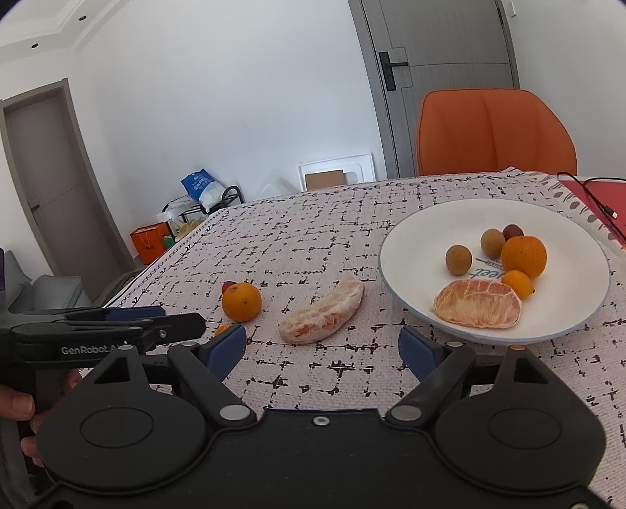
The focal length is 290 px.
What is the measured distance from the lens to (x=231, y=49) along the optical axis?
1.431 m

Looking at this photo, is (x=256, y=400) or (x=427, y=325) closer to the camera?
(x=256, y=400)

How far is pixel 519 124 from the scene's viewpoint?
0.597 m

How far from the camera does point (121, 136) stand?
6.192ft

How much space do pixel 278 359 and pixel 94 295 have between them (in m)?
2.764

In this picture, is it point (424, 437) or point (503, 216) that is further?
point (503, 216)

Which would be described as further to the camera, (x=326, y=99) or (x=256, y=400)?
(x=326, y=99)

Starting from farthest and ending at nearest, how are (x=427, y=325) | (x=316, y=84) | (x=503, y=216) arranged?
1. (x=316, y=84)
2. (x=503, y=216)
3. (x=427, y=325)

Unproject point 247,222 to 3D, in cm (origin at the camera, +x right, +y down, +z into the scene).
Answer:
(-13.1, -6.4, 50.5)

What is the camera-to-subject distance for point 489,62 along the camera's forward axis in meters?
1.150

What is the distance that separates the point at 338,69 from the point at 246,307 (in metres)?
1.610

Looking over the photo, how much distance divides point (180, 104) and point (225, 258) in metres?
1.911

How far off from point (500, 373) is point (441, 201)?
1.149 ft

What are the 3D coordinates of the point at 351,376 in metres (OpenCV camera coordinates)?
(0.021, 0.081, 0.189)

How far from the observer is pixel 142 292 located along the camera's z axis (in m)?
0.364

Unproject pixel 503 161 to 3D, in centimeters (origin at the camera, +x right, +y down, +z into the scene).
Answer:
(49.5, -26.5, 65.2)

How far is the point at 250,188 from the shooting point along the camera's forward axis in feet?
6.377

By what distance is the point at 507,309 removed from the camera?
175 mm

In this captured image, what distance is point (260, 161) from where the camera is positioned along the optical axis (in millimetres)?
1826

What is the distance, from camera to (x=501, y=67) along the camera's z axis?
1.139 metres

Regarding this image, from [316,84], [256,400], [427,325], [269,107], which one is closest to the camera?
[256,400]

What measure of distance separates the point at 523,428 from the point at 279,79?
1.859 metres

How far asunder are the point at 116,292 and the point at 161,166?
1155 millimetres
